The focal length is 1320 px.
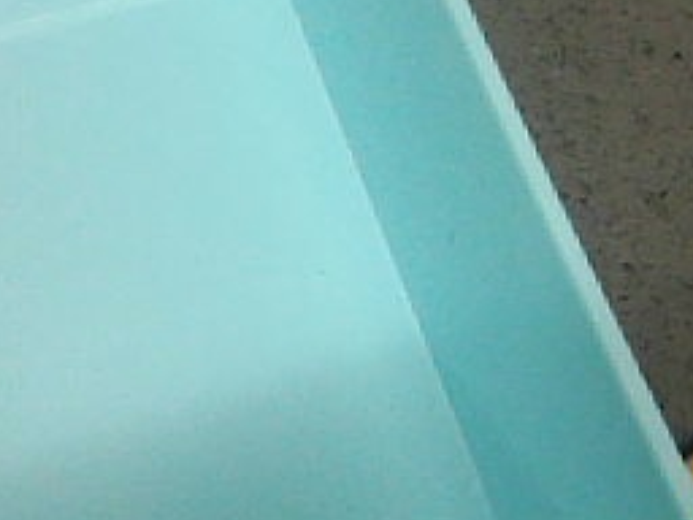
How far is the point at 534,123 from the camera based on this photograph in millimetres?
372

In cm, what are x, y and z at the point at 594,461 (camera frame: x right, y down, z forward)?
(4.8, 3.9, 25.8)

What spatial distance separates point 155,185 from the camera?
0.356m

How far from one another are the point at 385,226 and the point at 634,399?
0.127 meters

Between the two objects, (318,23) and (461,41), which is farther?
(318,23)

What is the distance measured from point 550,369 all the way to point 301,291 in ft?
0.317

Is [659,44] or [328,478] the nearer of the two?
[328,478]

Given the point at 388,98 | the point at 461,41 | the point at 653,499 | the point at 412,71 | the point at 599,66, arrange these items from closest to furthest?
1. the point at 653,499
2. the point at 461,41
3. the point at 412,71
4. the point at 388,98
5. the point at 599,66

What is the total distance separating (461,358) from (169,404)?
2.89 inches

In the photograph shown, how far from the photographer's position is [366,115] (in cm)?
34.2

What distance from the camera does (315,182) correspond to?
0.359m

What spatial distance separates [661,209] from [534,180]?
12.0 centimetres

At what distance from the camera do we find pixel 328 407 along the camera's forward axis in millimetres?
334

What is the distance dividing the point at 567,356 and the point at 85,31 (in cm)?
18.6

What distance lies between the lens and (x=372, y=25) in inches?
12.53

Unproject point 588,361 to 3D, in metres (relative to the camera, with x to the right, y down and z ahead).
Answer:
(0.045, 0.019, 0.247)

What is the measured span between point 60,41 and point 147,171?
4.9 centimetres

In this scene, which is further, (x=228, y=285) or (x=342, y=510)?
(x=228, y=285)

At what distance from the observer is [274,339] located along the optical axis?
340mm

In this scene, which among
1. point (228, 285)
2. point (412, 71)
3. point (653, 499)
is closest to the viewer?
point (653, 499)

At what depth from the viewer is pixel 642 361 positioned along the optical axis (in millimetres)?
344

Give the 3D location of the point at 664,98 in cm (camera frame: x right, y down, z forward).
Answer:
(9.1, -4.6, 37.7)

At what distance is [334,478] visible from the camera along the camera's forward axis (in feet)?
1.071
